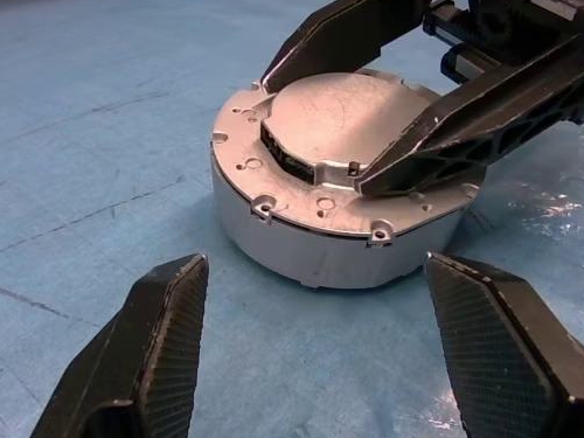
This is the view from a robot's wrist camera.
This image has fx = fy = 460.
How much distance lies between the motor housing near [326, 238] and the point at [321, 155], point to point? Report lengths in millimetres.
roughly 27 millimetres
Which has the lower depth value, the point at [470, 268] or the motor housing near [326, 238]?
the point at [470, 268]
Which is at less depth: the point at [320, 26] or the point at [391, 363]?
the point at [391, 363]
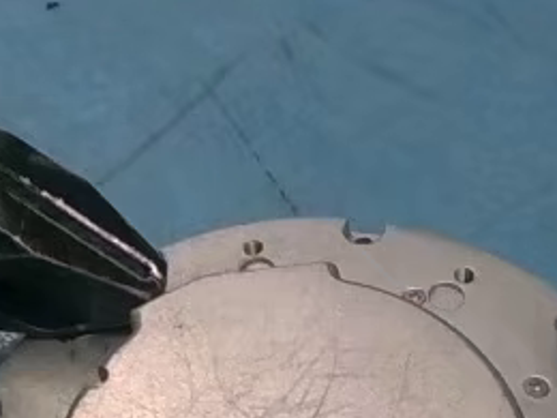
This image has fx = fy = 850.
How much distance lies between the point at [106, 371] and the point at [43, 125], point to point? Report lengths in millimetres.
roughly 115 millimetres
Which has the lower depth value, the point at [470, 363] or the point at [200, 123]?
the point at [470, 363]
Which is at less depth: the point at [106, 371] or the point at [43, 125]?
the point at [106, 371]
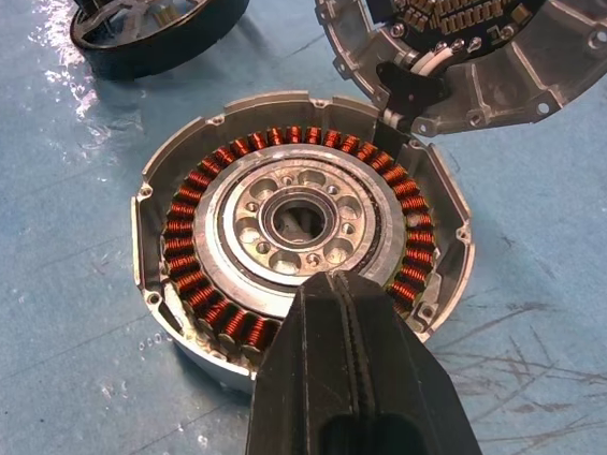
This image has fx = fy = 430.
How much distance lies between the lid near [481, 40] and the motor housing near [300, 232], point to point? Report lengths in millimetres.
roughly 72 millimetres
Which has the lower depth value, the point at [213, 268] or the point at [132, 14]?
the point at [213, 268]
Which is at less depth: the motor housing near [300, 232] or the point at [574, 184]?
the motor housing near [300, 232]
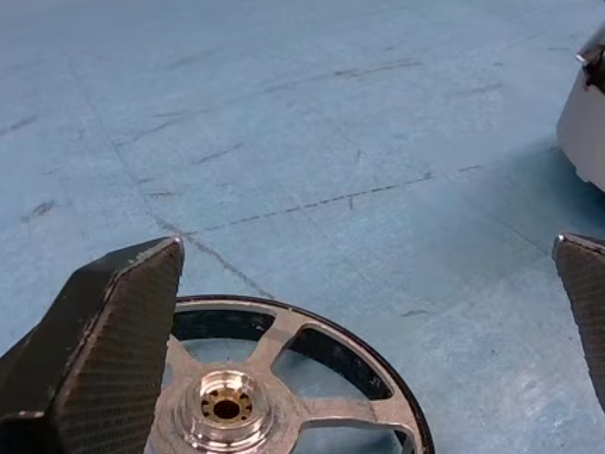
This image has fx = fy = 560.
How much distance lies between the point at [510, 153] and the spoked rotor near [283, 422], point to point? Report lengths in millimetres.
roughly 153 millimetres
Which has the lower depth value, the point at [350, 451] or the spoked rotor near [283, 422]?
the spoked rotor near [283, 422]
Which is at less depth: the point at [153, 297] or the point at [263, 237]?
the point at [153, 297]
